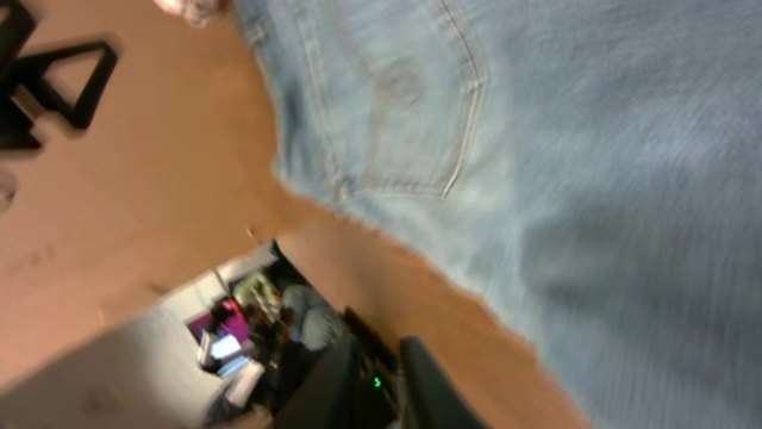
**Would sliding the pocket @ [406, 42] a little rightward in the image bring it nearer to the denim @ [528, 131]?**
Yes.

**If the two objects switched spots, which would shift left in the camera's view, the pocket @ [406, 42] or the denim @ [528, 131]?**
The denim.

